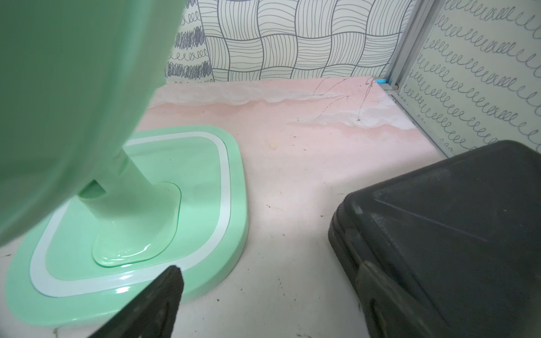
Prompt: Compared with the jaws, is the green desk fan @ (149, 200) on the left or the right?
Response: left

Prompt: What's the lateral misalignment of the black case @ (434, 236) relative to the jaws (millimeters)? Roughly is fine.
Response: 101 mm to the right

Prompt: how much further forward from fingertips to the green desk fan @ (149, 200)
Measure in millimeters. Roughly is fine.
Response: 63 mm

